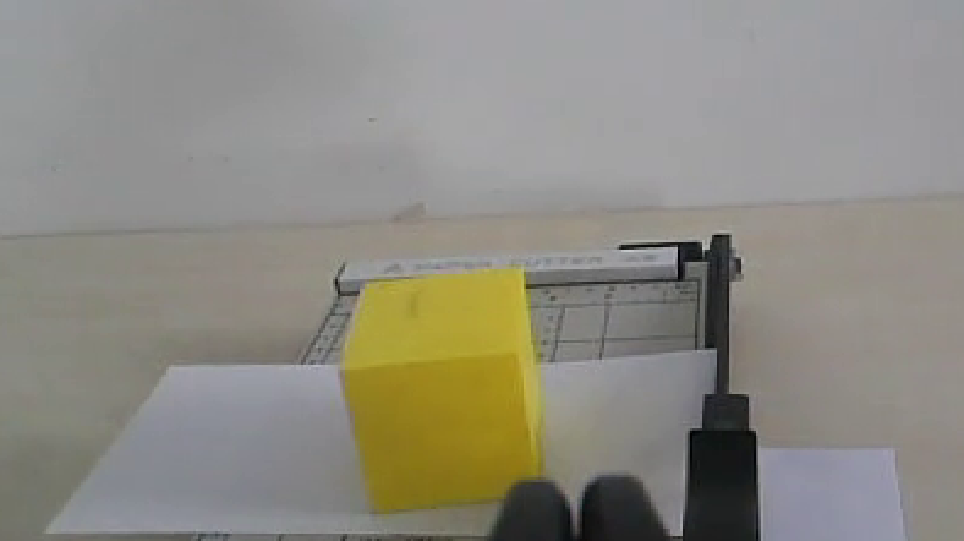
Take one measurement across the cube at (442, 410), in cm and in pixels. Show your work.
Physical size ≈ 8.0 cm
Opposite edges: (431, 278), (451, 502)
Size in pixels = √((451 − 431)² + (502 − 278)²) = 225 px
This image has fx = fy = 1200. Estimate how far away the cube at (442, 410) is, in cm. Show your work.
Depth = focal length × physical size ÷ size in pixels = 1200 × 8.0 ÷ 225 = 42.7 cm
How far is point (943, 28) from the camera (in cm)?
62.9
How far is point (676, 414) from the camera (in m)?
0.45
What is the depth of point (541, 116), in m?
0.69
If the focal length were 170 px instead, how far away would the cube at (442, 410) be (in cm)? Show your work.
Depth = focal length × physical size ÷ size in pixels = 170 × 8.0 ÷ 225 = 6.0 cm
